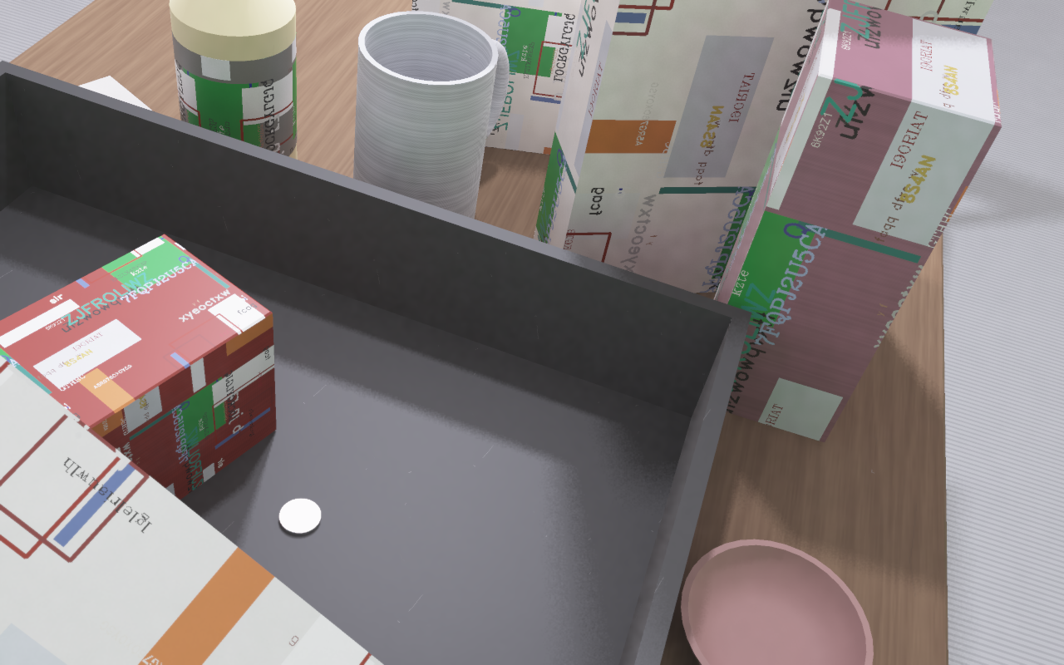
How far from the coin near (x=300, y=516) is the box near (x=853, y=204)? Answer in metres. Tell me briefly.
approx 0.272 m
Checking: how far is point (x=807, y=431) from my camera right now? Answer in metres. Tell me briefly.
The camera is 0.529 m from point (x=807, y=431).
Quick one: the mug near (x=426, y=117) nearer the lens than the box near (x=853, y=204)? Return a boolean.
False
Quick one: depth of the coin near (x=300, y=516)? Answer in metres. Tell me briefly.
I'd say 0.447 m.
